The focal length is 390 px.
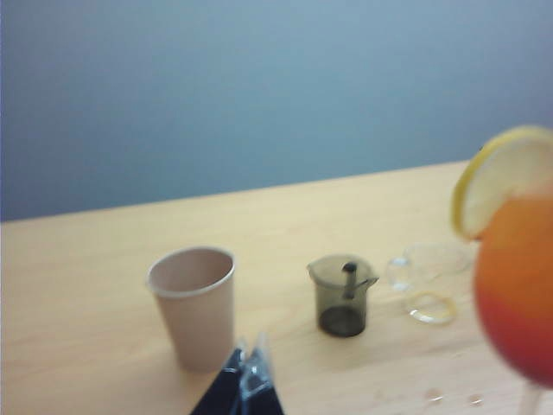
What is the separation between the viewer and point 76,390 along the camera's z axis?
336 mm

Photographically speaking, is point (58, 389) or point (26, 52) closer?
point (58, 389)

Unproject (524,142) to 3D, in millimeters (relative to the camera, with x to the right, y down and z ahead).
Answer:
(99, -27, 162)

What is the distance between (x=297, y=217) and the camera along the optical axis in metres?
0.636

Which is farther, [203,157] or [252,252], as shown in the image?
[203,157]

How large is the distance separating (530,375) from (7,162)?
2.449 ft

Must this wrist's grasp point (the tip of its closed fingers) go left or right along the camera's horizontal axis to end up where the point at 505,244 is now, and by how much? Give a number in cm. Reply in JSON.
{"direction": "right", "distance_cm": 11.1}

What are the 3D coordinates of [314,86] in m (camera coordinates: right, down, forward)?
(0.054, -0.218, 0.704)

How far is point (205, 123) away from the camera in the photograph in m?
0.688

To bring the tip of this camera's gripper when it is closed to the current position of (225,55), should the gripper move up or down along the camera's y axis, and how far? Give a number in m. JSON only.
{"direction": "up", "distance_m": 0.291}

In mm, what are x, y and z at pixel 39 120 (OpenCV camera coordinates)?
(-391, -140, 629)

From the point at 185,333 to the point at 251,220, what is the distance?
0.325m

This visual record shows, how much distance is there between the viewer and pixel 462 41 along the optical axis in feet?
2.404

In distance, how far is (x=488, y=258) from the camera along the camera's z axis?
0.630 ft

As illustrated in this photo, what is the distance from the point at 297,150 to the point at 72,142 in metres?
0.388

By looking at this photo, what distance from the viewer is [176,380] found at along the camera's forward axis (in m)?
0.341

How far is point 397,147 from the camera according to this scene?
0.791m

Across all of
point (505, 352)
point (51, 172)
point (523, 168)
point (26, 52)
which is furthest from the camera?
point (51, 172)

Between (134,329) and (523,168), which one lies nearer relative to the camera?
(523,168)

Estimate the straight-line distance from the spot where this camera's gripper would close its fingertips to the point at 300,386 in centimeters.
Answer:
25.9

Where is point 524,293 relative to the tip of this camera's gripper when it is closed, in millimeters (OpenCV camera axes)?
(117, 0, 82)

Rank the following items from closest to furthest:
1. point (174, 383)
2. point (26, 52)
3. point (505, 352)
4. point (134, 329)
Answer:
point (505, 352)
point (174, 383)
point (134, 329)
point (26, 52)

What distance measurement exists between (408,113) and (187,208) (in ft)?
1.501

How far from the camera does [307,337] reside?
0.381m

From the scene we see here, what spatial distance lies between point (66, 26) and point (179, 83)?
17.6 cm

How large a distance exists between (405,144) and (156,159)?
482 millimetres

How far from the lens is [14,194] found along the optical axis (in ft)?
2.189
